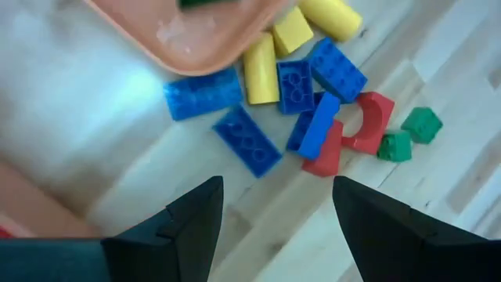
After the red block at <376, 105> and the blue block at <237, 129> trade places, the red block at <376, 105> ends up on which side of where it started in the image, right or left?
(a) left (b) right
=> a
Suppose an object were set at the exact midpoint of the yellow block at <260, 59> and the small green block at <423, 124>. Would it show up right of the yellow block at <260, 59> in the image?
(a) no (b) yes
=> b
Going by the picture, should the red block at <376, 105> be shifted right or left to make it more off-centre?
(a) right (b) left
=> a
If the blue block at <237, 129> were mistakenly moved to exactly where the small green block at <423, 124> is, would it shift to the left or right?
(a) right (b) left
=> a
